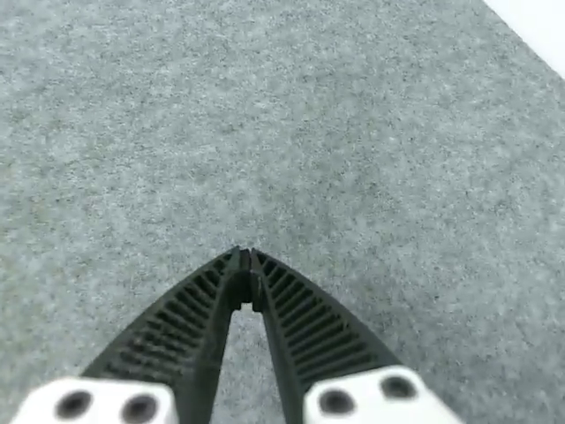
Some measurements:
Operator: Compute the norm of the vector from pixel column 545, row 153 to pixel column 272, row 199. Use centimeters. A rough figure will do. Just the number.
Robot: 16
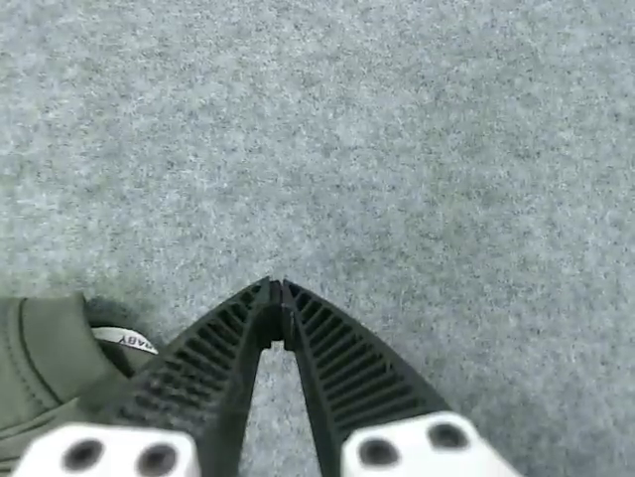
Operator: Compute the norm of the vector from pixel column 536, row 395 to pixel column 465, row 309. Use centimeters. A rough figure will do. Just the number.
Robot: 4
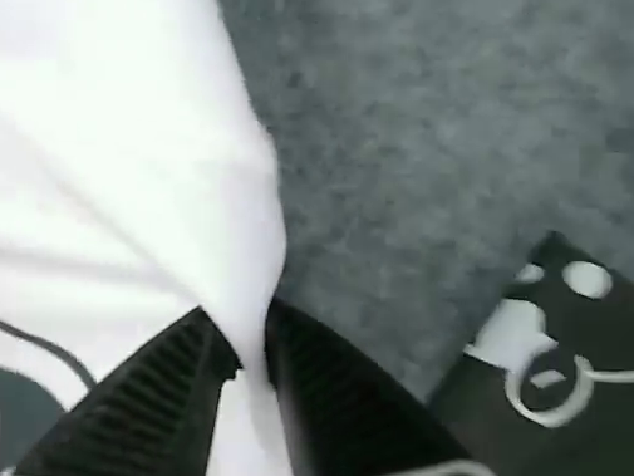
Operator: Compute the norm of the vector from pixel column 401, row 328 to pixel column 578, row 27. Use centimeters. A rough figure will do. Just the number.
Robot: 10
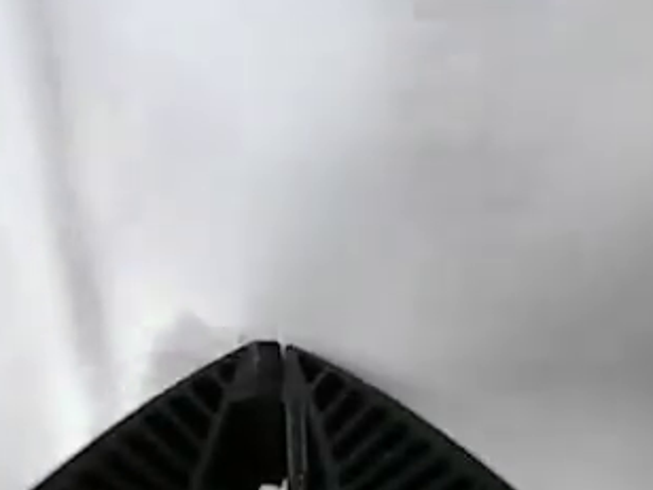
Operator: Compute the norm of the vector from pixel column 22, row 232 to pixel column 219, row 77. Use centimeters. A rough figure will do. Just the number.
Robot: 3
